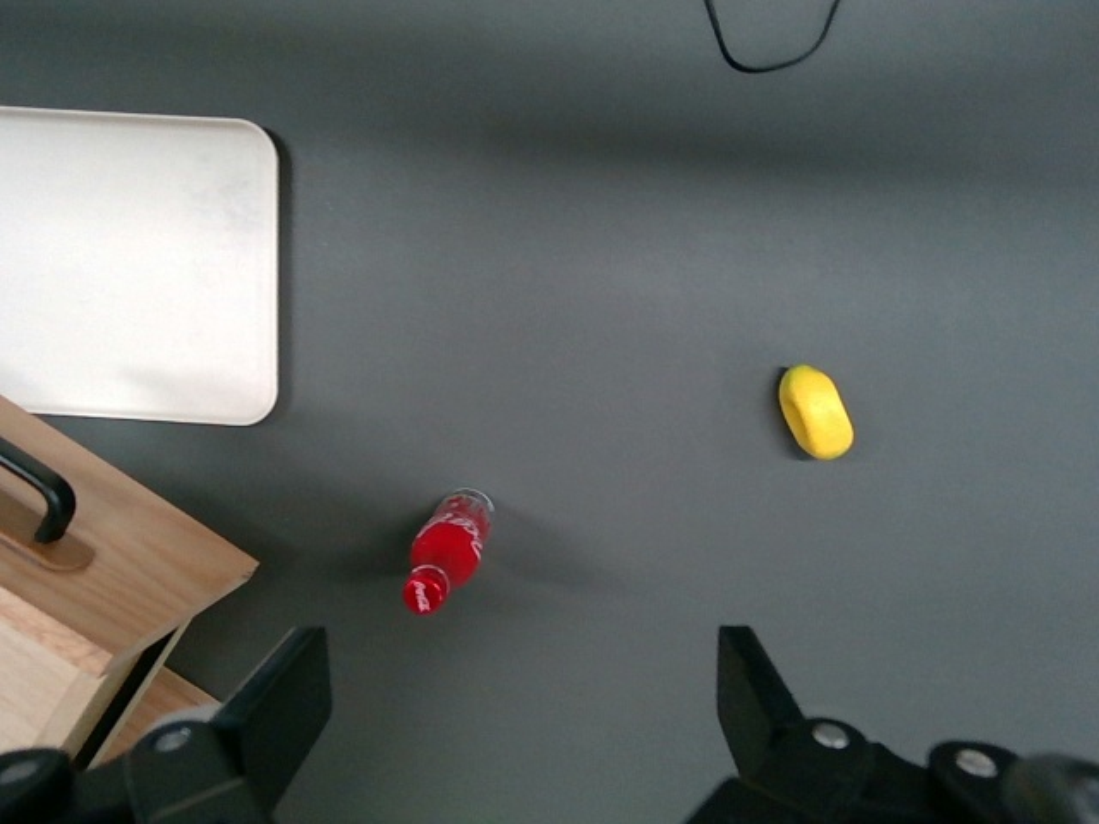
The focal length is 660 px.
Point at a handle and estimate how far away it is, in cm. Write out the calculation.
Pixel: (59, 496)
Edges: (25, 451), (63, 534)
Apparent size = √((63 − 25)² + (534 − 451)²) = 91 px
Real size ≈ 4.8 cm
Depth = focal length × real size / apparent size = 660 × 4.8 / 91 = 34.8 cm
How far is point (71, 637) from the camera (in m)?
0.313
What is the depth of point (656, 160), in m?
0.577
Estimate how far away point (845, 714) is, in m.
0.646
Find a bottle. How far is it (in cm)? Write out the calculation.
Pixel: (449, 545)
Edges: (416, 536), (476, 566)
Apparent size = √((476 − 416)² + (566 − 536)²) = 67 px
Real size ≈ 5.1 cm
Depth = focal length × real size / apparent size = 660 × 5.1 / 67 = 50.2 cm
